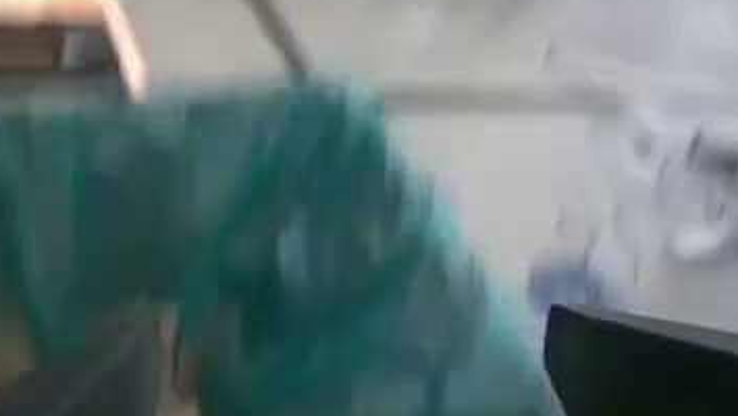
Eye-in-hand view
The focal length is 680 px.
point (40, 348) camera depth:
0.26 meters
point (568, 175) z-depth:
2.28 meters
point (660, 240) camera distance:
2.25 meters
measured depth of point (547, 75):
2.74 meters
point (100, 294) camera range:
0.27 meters
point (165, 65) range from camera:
1.83 meters
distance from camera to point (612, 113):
2.73 meters
